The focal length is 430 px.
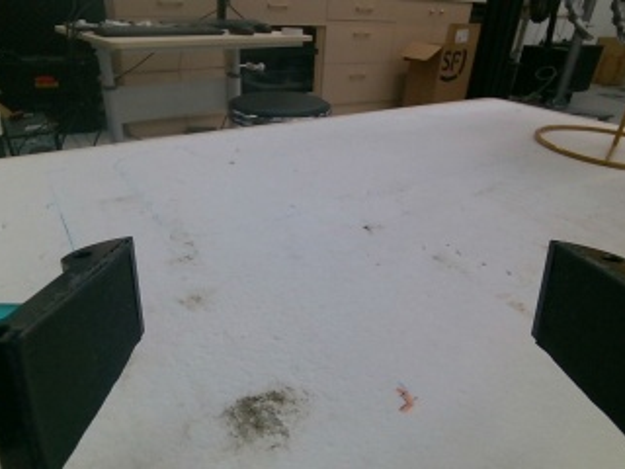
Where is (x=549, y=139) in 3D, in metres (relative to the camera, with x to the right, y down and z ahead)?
(0.274, -0.109, 0.499)

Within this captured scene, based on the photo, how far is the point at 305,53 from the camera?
2.68 meters

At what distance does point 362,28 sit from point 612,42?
2075 mm

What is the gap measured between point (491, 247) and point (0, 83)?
2.72 meters

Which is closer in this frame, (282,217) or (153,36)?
(282,217)

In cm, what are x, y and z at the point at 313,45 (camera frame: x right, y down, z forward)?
(0.4, -120.6, 270.8)

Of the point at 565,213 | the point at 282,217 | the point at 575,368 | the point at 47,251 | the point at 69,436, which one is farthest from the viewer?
the point at 565,213

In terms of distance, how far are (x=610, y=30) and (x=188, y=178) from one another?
4.12 m

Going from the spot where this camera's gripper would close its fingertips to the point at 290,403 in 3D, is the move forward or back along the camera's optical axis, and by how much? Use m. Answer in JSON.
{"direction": "forward", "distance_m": 0.045}

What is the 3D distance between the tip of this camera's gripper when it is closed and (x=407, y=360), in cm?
9.0

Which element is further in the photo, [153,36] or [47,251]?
[153,36]

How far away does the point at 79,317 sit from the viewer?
0.07 metres

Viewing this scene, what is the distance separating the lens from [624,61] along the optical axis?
11.287 feet

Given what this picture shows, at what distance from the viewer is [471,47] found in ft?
9.40

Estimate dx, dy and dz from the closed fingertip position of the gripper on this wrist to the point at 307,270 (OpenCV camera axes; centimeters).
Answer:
(-0.8, 1.3, 12.2)

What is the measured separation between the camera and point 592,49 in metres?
3.02

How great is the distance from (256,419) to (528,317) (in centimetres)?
14.1

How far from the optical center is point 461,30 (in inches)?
108.67

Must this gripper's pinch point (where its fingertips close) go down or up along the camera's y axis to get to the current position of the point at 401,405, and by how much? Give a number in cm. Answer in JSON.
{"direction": "down", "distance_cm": 5.7}

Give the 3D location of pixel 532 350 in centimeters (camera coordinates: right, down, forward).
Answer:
(9.7, 5.2, 19.1)

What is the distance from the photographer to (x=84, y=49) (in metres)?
2.22

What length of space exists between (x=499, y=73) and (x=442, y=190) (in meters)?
3.01

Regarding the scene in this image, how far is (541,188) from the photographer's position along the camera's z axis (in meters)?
0.36

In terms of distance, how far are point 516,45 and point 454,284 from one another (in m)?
3.31

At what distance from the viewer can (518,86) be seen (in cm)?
314.4

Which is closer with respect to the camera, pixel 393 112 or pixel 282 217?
pixel 282 217

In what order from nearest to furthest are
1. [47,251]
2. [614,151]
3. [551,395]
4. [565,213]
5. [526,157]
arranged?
[551,395]
[47,251]
[565,213]
[526,157]
[614,151]
